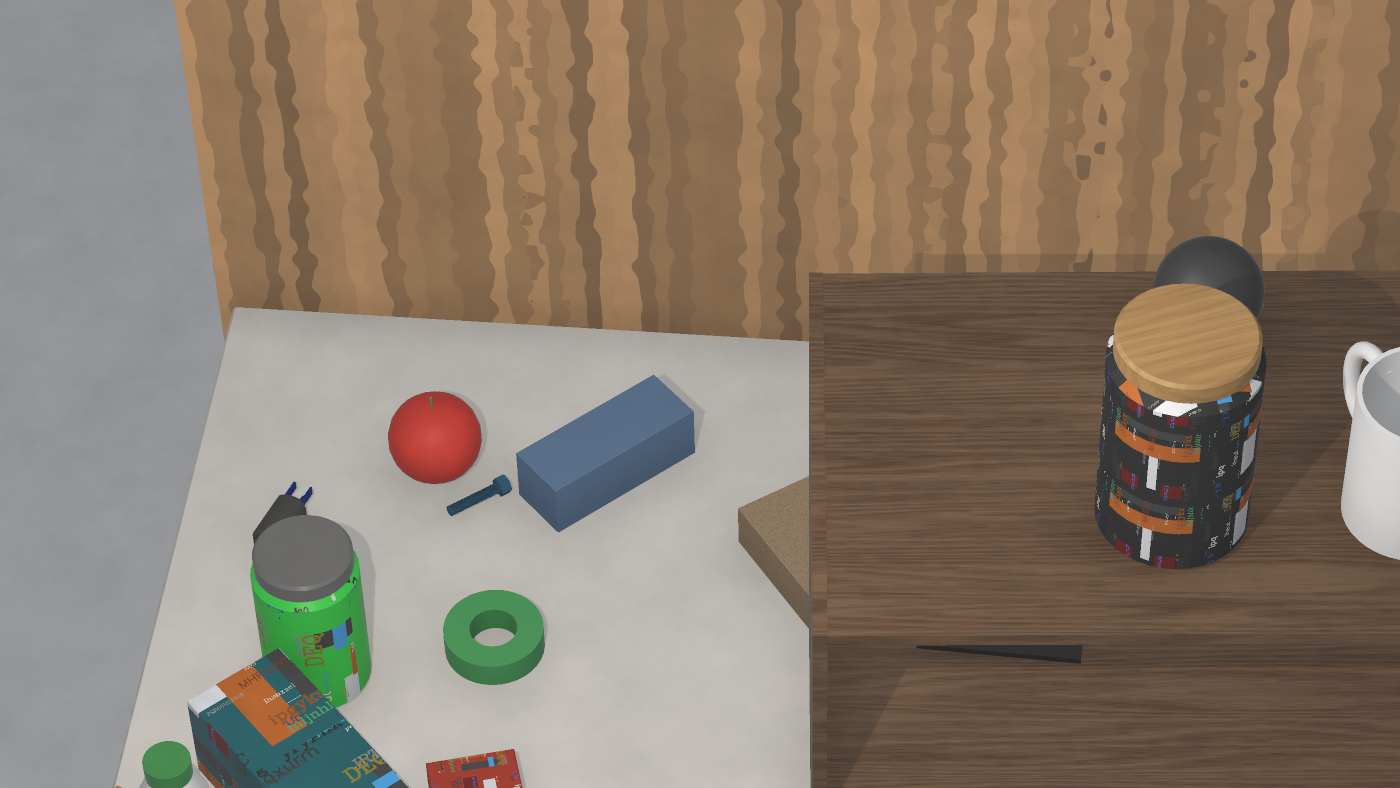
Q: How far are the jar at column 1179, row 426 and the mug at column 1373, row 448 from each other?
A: 0.12 m or so.
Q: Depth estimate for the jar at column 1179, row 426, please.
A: The jar at column 1179, row 426 sits about 2.26 m away.
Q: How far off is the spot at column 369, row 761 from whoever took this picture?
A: About 2.61 m.
